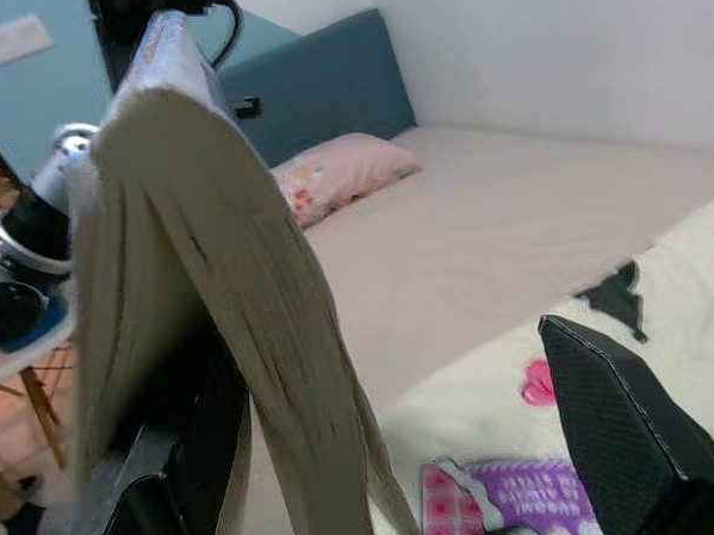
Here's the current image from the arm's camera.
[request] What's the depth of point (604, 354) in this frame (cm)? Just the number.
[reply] 8
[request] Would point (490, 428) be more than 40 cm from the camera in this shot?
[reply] yes
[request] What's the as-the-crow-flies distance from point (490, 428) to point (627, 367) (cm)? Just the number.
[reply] 53
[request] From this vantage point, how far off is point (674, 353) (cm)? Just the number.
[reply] 59
